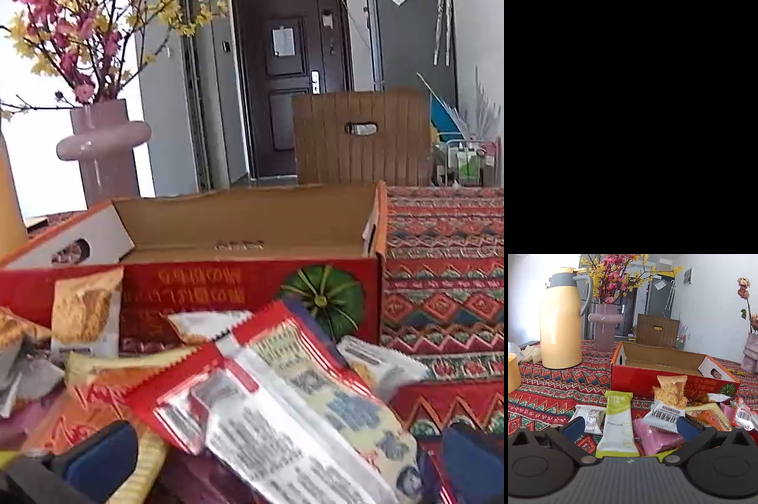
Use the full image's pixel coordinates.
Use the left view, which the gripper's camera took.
The direct distance between the spot at (x=136, y=99) and the red-and-silver packet at pixel (x=283, y=427) works out to 3014 mm.
The depth of the red-and-silver packet at pixel (x=283, y=427) is 167 mm.
The spot at (x=232, y=38) has a depth from the camera of 4451 mm.
The distance between the lens and the spot at (x=152, y=90) is 3039 mm.
The distance between the lens and the spot at (x=351, y=213) is 491 mm.
